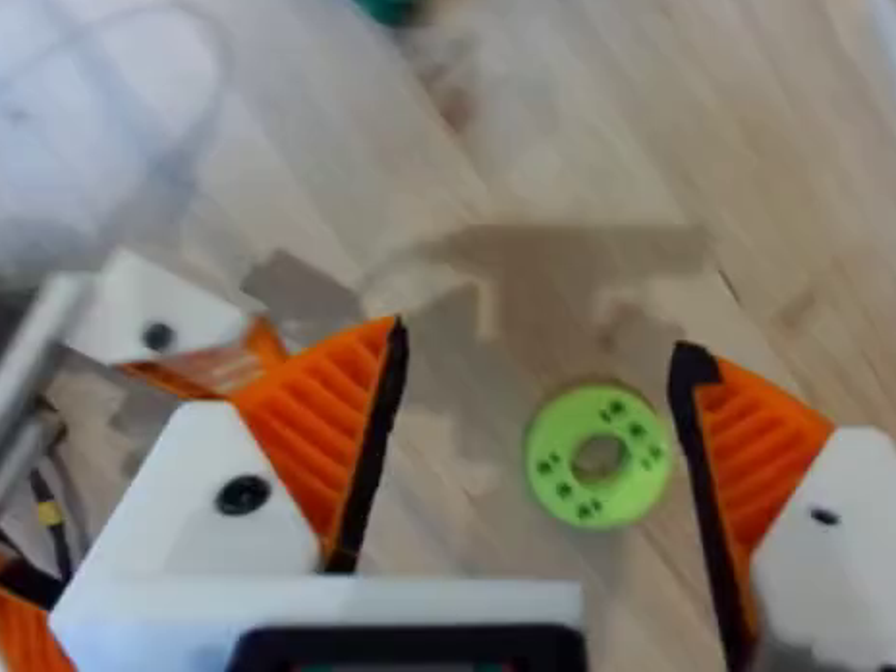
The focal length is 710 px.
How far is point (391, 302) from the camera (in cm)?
42.9
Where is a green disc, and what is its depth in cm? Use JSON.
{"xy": [597, 439], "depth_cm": 44.4}
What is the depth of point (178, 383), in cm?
27.1
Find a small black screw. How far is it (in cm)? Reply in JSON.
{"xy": [244, 491], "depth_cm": 14.0}
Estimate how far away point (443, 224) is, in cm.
42.7
